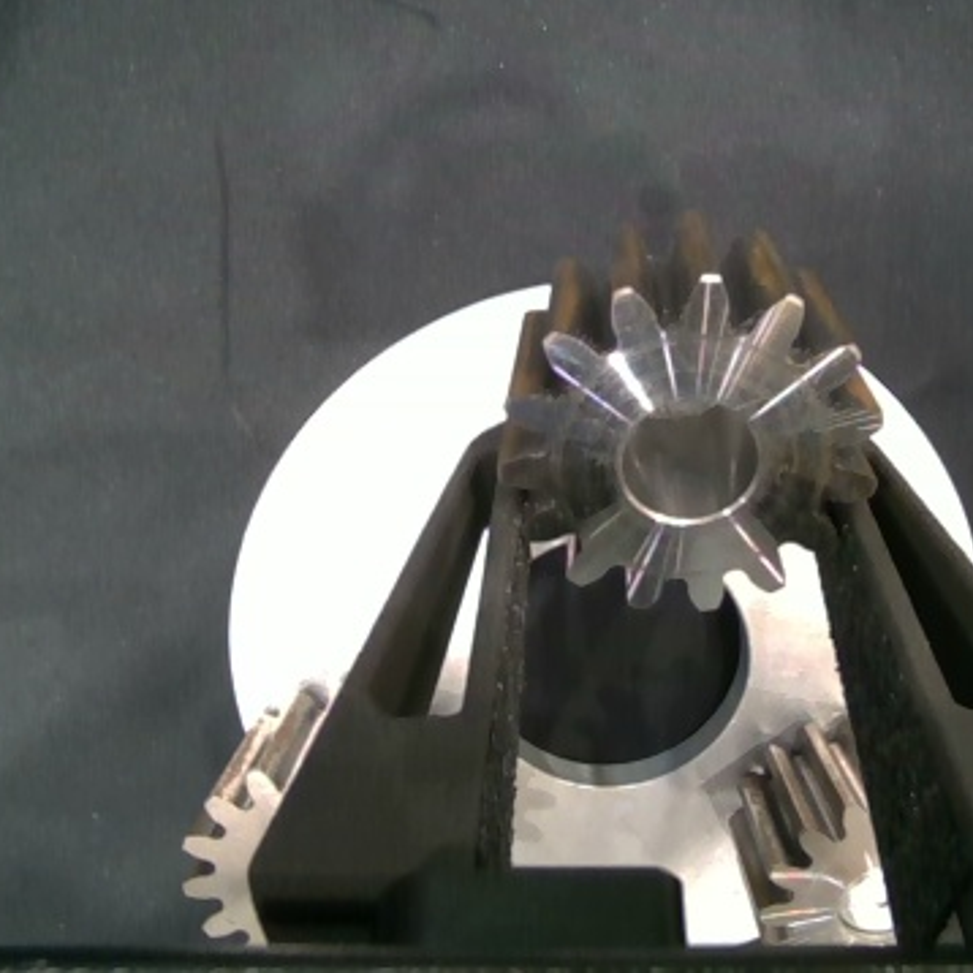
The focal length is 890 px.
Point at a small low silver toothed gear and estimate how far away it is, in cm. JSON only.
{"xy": [708, 433], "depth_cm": 10.0}
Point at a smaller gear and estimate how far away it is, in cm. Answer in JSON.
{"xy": [803, 824], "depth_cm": 14.9}
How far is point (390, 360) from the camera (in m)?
0.148
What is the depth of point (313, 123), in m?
0.145
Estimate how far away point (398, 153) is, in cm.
14.7
